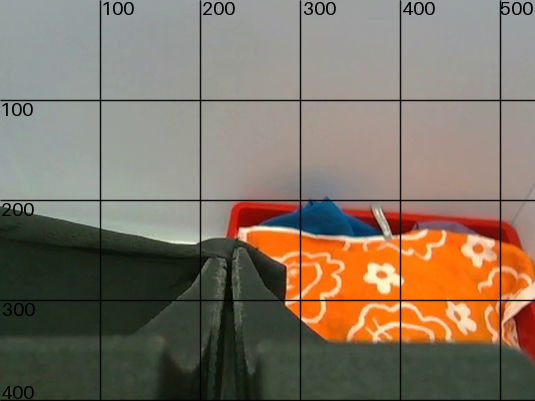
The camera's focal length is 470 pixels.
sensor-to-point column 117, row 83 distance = 25.2 inches
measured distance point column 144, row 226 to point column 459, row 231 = 20.9 inches
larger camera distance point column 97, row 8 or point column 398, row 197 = point column 398, row 197
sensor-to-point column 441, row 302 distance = 24.9 inches
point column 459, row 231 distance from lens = 28.7 inches
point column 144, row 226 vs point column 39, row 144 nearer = point column 39, row 144
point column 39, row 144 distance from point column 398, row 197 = 22.7 inches
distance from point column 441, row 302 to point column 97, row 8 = 22.9 inches
